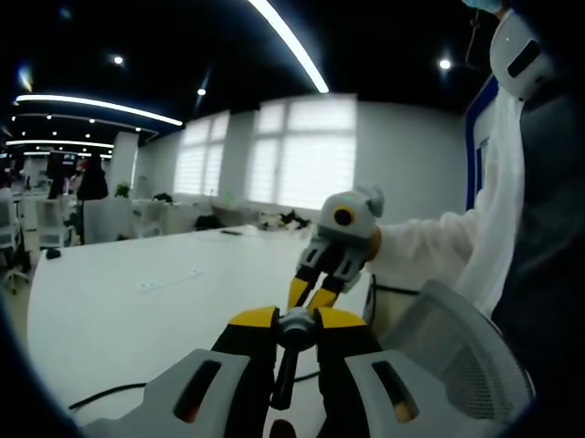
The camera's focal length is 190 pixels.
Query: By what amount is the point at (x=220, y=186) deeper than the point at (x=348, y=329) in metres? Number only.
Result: 3.12
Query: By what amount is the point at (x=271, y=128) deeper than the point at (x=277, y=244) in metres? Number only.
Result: 1.51
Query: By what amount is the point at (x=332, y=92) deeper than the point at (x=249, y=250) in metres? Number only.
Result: 1.34
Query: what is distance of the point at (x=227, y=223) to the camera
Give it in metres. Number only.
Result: 2.72
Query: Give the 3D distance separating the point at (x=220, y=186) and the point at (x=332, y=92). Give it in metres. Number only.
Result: 2.42
